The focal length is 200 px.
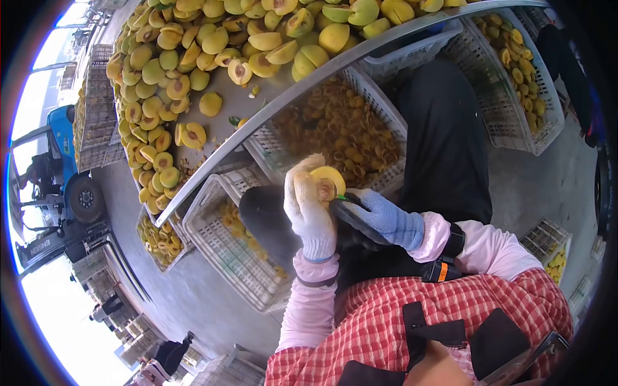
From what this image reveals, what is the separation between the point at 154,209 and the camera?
46.4 cm

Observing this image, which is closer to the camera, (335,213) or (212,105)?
(335,213)

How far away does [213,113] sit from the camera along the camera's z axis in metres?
0.381

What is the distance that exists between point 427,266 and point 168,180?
57.8cm

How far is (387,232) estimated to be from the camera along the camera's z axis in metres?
0.236

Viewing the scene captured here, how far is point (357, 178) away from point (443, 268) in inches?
18.23

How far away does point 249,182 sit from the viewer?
2.263 feet

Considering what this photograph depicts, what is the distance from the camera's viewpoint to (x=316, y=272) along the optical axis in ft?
0.902

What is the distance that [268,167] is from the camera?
1.745ft

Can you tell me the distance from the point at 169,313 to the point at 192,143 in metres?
2.520

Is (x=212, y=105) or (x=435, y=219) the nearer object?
(x=435, y=219)

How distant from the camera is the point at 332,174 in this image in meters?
0.267

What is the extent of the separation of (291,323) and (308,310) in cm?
4.7

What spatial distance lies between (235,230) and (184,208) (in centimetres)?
26.9

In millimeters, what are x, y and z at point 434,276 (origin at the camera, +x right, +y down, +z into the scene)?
(174, 119, 218)

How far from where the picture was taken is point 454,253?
0.230 m

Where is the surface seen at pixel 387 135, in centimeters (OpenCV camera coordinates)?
(26.2, -18.7, 61.6)

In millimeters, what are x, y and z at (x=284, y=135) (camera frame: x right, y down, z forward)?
(-94, -206, 719)

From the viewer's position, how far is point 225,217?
85.2 centimetres

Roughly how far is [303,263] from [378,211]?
0.138 m
